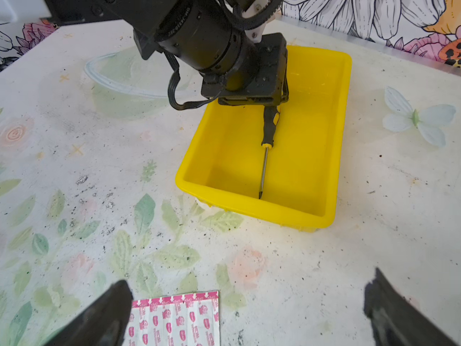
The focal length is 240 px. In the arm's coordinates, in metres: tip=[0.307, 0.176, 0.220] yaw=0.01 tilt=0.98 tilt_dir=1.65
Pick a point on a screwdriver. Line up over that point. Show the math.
Screwdriver: at (269, 130)
Spot straight below the gripper: (265, 296)
Offset right in the image ≈ 0.017 m
Offset up in the image ≈ 0.202 m
Image right, in the arm's axes = (cos(yaw), sin(yaw)) = (cos(0.01), sin(0.01)) = (1.000, 0.010)
Image up, in the arm's axes = (-sin(yaw), cos(yaw)) = (-0.010, 1.000)
Move = offset right · image right + offset up · image up = 0.017 · (1.000, 0.010) + 0.202 · (-0.010, 1.000) = (0.015, 0.202) m
New position = tip + move = (0.307, 0.176) + (0.015, 0.202) = (0.322, 0.378) m
Distance to move = √(0.015² + 0.202²) = 0.203 m
Lined up already (within 0.02 m)? 0.203 ≥ 0.02, so no
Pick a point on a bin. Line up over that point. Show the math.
Bin: at (339, 137)
Spot straight below the gripper: (265, 296)
Offset right in the image ≈ 0.096 m
Offset up in the image ≈ 0.150 m
Image right, in the arm's axes = (cos(yaw), sin(yaw)) = (cos(0.01), sin(0.01)) = (1.000, 0.010)
Image up, in the arm's axes = (-sin(yaw), cos(yaw)) = (-0.010, 1.000)
Move = offset right · image right + offset up · image up = 0.096 · (1.000, 0.010) + 0.150 · (-0.010, 1.000) = (0.095, 0.151) m
New position = tip + move = (0.307, 0.176) + (0.095, 0.151) = (0.402, 0.327) m
Distance to move = √(0.095² + 0.151²) = 0.178 m
Lined up already (within 0.02 m)? 0.178 ≥ 0.02, so no
